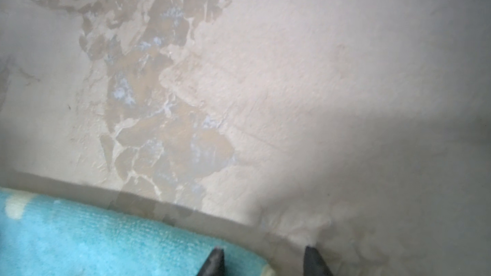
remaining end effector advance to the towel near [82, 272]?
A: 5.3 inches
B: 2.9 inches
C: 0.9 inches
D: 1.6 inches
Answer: C
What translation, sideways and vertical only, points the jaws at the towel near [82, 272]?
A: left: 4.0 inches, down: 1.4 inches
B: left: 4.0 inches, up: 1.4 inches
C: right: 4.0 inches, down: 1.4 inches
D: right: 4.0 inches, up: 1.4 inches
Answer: A
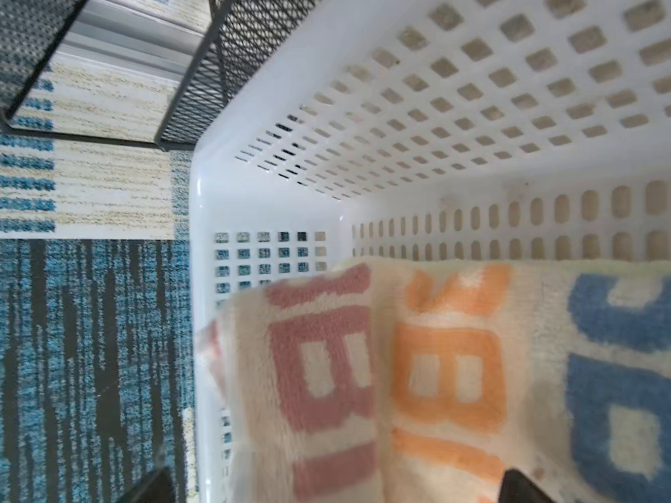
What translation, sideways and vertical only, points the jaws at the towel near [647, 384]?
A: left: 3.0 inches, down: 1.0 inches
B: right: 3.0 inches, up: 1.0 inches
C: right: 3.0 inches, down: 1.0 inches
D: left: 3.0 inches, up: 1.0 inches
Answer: B
